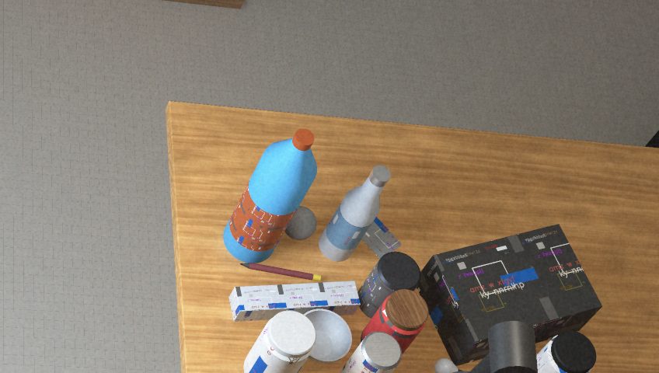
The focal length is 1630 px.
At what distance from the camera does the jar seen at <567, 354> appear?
258 cm
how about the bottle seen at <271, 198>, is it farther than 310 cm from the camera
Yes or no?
no
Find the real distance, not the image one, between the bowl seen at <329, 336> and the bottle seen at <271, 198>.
27 cm
